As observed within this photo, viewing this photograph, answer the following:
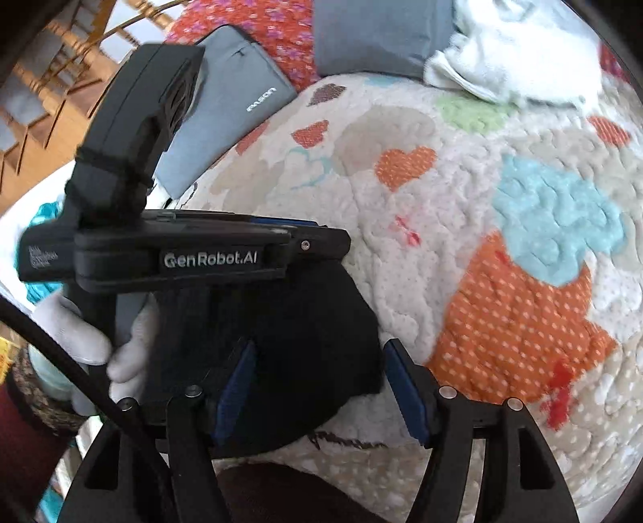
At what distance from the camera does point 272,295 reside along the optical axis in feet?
0.48

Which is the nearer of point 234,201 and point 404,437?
point 404,437

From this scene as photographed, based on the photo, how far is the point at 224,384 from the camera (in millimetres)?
79

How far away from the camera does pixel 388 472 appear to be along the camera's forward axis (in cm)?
9.4

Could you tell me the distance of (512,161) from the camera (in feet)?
0.36

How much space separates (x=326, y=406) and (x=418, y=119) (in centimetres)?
25.1

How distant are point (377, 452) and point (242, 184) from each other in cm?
32.7

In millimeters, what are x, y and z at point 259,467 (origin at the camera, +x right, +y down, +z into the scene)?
(-45, 146, 144)

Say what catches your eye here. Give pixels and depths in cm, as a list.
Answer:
- black pants (281, 354): 13.1 cm
- grey laptop sleeve (228, 112): 40.3 cm

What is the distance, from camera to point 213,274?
84 mm

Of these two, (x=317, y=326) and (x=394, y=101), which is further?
(x=394, y=101)

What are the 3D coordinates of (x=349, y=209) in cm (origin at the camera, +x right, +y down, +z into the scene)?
(2.4, -5.1, 18.3)

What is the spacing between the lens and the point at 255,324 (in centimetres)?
14.3

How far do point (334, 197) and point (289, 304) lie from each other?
106 millimetres

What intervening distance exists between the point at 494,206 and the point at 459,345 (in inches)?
3.18

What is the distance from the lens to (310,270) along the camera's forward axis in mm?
146

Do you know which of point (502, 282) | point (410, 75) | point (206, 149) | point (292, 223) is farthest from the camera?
point (206, 149)

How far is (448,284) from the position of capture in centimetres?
11.1
